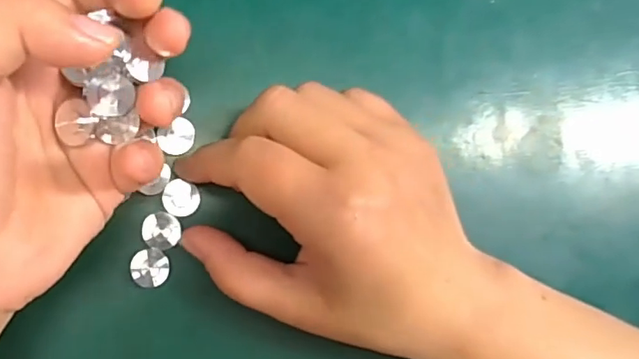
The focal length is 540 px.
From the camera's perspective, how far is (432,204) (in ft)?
0.669

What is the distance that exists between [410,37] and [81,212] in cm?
16.4

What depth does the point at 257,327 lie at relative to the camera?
219 mm

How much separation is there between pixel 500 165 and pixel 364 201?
0.107 meters

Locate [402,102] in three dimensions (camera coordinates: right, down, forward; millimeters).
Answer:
(35, -35, 251)

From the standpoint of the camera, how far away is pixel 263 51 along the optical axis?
0.231 metres

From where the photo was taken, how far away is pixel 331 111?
0.640 feet

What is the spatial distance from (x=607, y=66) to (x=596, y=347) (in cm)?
13.0

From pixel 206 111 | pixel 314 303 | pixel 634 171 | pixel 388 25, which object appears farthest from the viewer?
pixel 634 171

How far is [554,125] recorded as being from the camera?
0.878 ft

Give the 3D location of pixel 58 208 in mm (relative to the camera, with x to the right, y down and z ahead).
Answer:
(-80, 9, 154)

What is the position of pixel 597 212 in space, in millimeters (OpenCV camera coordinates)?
(121, 14, 271)

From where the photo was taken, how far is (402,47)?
0.250 meters

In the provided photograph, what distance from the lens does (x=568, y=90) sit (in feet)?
0.889

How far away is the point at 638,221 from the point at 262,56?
0.186m

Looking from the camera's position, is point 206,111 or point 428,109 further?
point 428,109

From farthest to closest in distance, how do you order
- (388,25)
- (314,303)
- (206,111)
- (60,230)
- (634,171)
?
1. (634,171)
2. (388,25)
3. (206,111)
4. (314,303)
5. (60,230)

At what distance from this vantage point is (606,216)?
272 millimetres

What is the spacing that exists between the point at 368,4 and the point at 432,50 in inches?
1.40

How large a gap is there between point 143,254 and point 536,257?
0.561ft

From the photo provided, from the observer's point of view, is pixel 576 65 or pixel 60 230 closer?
pixel 60 230

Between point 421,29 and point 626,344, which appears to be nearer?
point 626,344

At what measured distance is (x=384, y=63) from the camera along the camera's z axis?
248 mm
